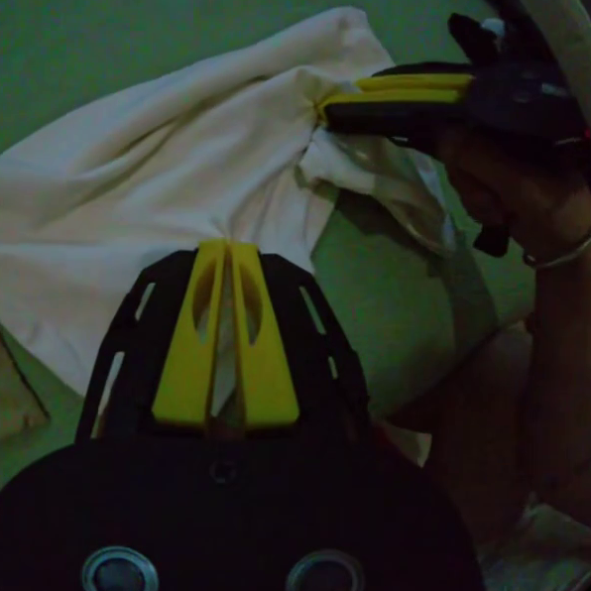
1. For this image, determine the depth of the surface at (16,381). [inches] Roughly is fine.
11 in
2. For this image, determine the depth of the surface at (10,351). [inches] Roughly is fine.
11 in
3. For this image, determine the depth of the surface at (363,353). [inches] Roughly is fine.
17 in
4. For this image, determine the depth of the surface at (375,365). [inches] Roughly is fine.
18 in
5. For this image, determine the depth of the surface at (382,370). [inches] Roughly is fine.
18 in
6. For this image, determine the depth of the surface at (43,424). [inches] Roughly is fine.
11 in
